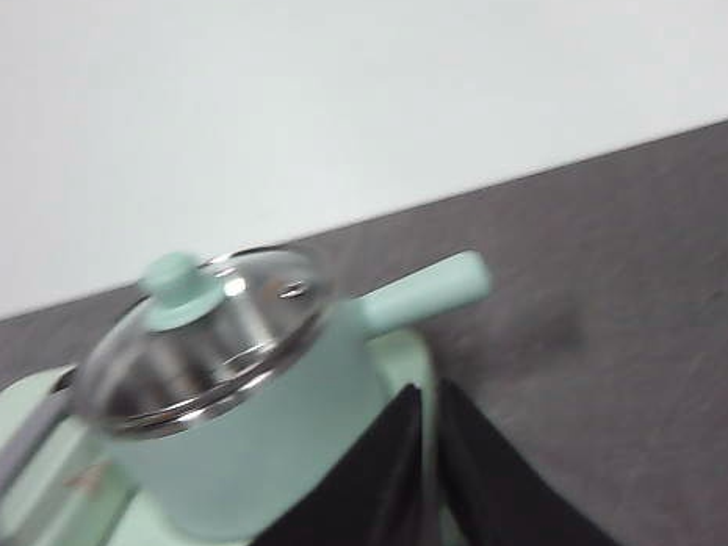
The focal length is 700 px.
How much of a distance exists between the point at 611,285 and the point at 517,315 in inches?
3.00

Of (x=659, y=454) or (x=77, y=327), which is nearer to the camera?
(x=659, y=454)

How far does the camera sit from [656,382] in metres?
0.434

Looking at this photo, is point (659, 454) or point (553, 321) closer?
point (659, 454)

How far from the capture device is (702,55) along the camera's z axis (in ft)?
2.181

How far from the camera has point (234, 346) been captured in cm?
38.2

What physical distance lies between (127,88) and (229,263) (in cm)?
45.8

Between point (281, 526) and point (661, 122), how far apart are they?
28.59 inches

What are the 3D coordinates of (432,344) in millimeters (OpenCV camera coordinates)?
(55, 58, 565)

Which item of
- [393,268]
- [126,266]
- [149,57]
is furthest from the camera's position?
[126,266]

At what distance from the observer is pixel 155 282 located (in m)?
0.396

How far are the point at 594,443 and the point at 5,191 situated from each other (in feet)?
2.633

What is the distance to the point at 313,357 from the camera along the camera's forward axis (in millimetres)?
371

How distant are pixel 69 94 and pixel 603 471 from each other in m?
0.725

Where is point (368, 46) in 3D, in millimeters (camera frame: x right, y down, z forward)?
(5, -240, 737)

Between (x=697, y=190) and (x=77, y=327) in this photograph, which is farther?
(x=77, y=327)

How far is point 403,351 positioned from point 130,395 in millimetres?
169

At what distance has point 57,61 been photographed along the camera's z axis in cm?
82.6

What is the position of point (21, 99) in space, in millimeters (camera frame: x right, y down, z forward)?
(-399, -204, 858)

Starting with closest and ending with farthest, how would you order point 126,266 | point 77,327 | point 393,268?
1. point 393,268
2. point 77,327
3. point 126,266

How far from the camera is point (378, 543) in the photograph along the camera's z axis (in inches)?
3.11

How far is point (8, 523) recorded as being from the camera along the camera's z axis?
0.405m

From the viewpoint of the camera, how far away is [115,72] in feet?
2.682
